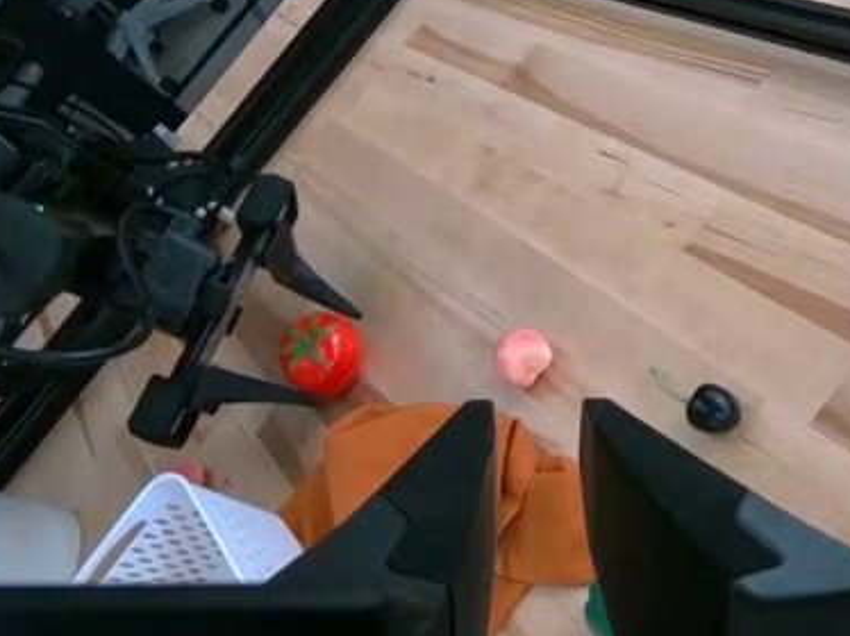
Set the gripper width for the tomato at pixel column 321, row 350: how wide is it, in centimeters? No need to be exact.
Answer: 5 cm, roughly.
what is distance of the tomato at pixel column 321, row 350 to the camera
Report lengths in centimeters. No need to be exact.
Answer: That's 47 cm.
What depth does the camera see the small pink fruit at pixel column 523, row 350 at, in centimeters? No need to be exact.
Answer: Around 42 cm.
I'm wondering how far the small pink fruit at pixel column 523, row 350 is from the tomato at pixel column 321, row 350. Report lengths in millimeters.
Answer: 137 mm or so.
